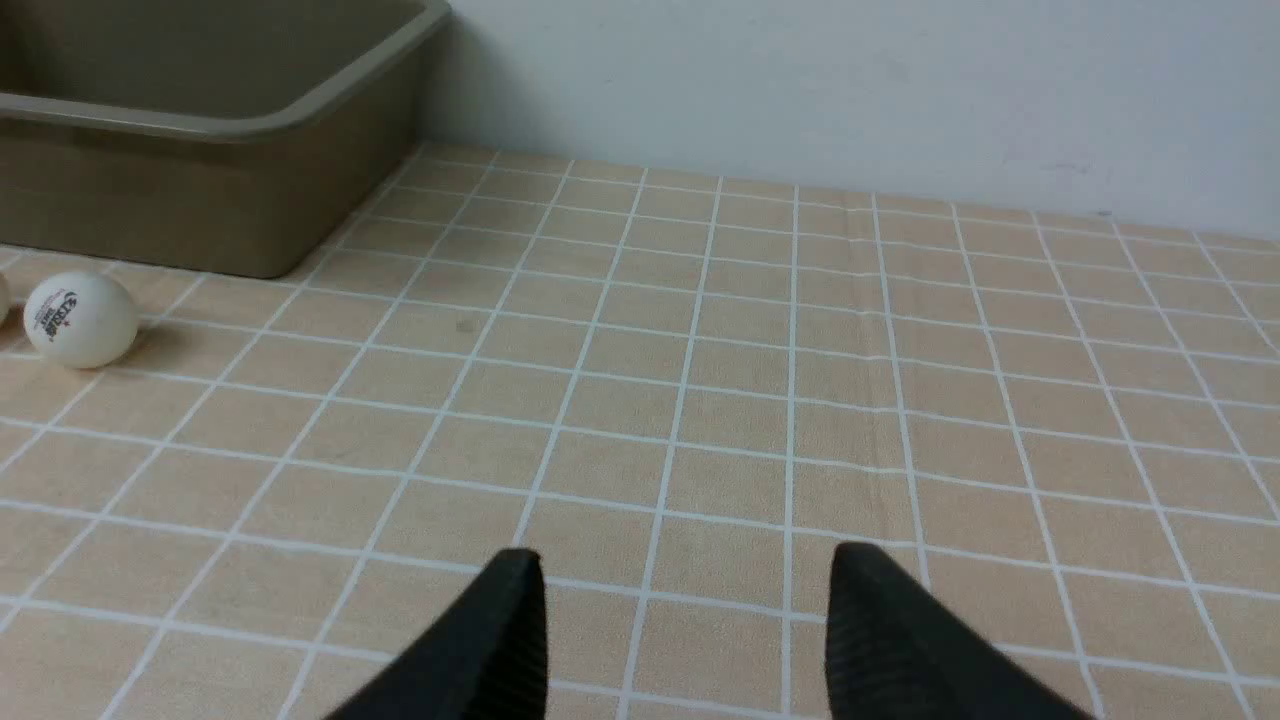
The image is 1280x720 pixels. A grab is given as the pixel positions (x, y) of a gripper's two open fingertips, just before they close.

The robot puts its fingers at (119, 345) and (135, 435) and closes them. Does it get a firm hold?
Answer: No

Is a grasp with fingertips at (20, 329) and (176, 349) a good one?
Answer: Yes

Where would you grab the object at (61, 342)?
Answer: [[11, 327], [175, 362]]

